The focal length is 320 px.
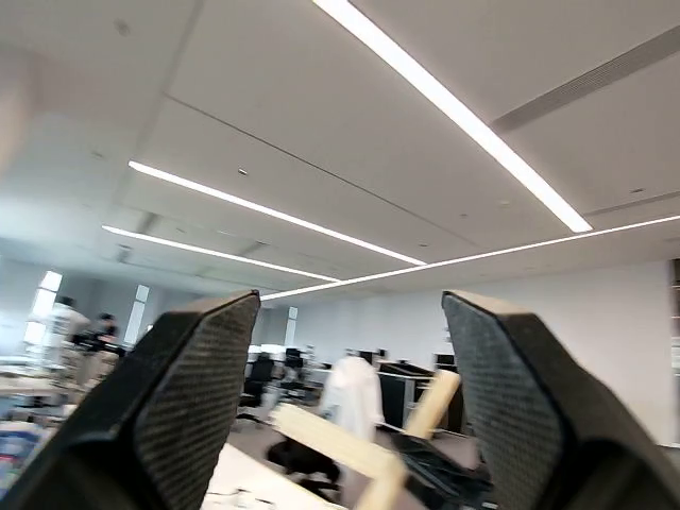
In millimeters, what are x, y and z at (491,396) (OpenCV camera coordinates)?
(31, 25, 69)

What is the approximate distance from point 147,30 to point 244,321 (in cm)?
230.7

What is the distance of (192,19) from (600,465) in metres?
2.246

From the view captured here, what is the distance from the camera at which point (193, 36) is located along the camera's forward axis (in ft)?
5.643

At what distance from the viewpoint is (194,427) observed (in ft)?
0.213

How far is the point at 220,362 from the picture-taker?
0.074 metres

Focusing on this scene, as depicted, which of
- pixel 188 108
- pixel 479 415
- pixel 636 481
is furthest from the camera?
pixel 188 108

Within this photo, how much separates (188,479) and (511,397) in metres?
0.065

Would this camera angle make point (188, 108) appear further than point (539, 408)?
Yes

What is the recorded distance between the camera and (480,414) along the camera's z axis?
0.243 ft

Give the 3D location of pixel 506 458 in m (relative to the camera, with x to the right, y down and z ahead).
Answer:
(0.031, 0.035, 0.064)

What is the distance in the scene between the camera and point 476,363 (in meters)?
0.076

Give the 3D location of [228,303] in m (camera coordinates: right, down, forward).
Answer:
(-0.029, 0.006, 0.079)

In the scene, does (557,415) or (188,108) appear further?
(188,108)

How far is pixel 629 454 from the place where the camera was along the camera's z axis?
4.4 centimetres

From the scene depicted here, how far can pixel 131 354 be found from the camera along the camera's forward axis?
0.205ft

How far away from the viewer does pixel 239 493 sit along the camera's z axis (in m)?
0.954

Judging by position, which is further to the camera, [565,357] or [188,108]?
[188,108]

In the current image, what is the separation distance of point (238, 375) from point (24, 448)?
1.399m

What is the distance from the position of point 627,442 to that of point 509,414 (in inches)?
0.79

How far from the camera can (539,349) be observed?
61 millimetres

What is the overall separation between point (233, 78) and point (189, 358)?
7.765ft

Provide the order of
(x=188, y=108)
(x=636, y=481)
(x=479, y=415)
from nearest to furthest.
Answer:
(x=636, y=481) → (x=479, y=415) → (x=188, y=108)
